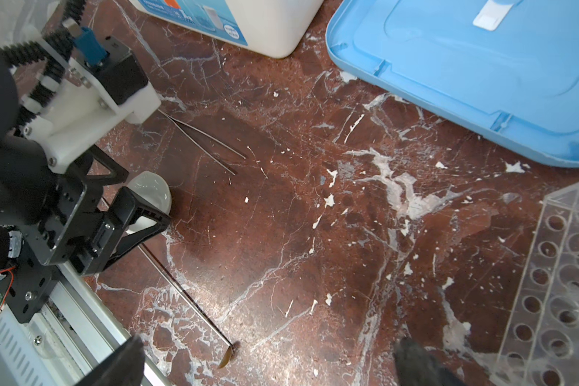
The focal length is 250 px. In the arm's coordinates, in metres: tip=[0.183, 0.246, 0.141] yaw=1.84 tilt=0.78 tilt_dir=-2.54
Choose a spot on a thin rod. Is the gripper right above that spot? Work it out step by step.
Thin rod: pixel (185, 297)
Going straight down, the gripper lands at: (312, 307)
Error right in the image ≈ -0.125 m
Error up in the image ≈ 0.006 m
Image right, in the arm's axes = (cos(yaw), sin(yaw)) = (cos(1.84), sin(1.84)) = (-0.266, 0.964)
Image up, in the arm's axes = (-sin(yaw), cos(yaw)) = (-0.964, -0.266)
Move = error right × image right + error up × image up = -0.125 × (-0.266, 0.964) + 0.006 × (-0.964, -0.266) = (0.027, -0.122) m
Goal = tip + move = (0.183, 0.246) + (0.027, -0.122) = (0.210, 0.124) m
Length of the move = √(0.027² + (-0.122)²) = 0.125 m
Lined up (within 0.02 m)? 0.125 ≥ 0.02, so no
